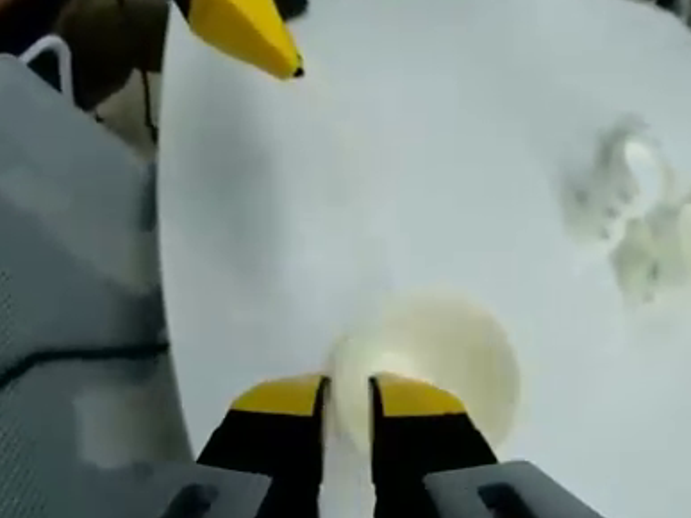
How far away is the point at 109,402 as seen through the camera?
0.661 ft

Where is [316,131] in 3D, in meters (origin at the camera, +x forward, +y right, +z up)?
(0.302, -0.024, 0.106)

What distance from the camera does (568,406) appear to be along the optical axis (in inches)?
8.83

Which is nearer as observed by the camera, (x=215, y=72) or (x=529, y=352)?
(x=529, y=352)

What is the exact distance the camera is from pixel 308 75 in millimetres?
328

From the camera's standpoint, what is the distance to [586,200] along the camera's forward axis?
0.854 feet

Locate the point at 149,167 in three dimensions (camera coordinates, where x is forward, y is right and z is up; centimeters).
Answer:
(28.7, -16.9, 7.5)

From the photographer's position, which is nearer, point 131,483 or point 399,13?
point 131,483

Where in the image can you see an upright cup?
(436,354)

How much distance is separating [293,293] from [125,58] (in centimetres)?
75.6

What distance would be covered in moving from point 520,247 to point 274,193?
0.631 feet

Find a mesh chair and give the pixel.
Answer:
[24,313]

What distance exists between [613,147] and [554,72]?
135mm

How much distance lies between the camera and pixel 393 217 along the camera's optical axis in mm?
275

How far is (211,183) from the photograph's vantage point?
0.277 m

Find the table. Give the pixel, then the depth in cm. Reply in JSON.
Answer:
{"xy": [468, 133], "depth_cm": 31.2}

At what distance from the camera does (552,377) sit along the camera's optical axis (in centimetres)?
23.2

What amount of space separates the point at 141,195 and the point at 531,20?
1.755ft

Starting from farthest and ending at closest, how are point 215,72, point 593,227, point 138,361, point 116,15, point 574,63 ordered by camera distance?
point 116,15
point 574,63
point 215,72
point 593,227
point 138,361

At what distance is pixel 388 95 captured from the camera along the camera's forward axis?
32.4 centimetres
